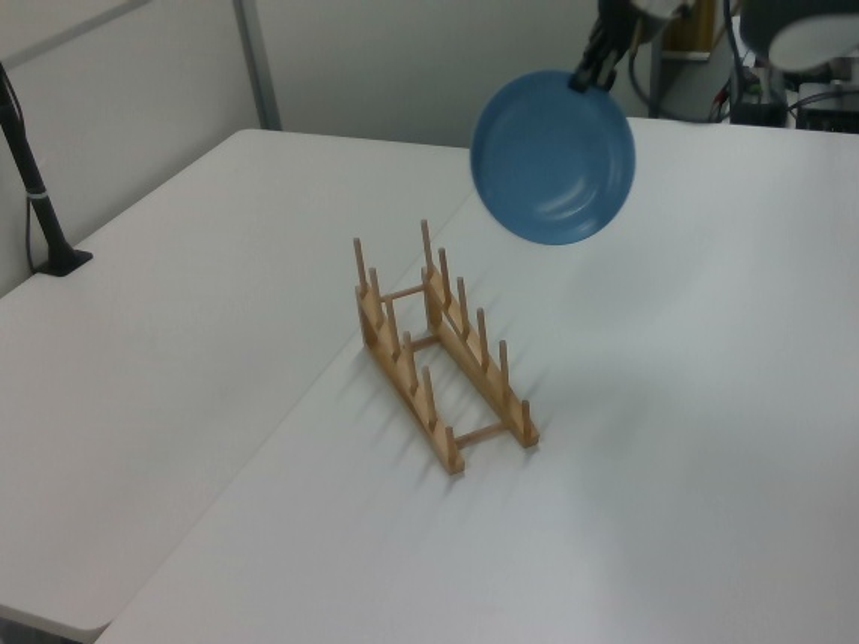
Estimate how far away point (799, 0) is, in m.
0.76
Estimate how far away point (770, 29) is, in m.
0.79
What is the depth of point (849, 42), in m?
0.80
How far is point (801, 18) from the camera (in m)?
0.77
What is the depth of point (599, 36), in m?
0.96
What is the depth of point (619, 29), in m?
0.92
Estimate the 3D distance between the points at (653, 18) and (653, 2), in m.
0.03
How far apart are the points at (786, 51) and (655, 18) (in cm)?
15.8
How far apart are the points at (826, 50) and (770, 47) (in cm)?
4.8
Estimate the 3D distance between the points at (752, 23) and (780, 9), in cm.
2.9
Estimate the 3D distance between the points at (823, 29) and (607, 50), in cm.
24.1
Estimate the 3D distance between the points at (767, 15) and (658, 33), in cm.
16.8
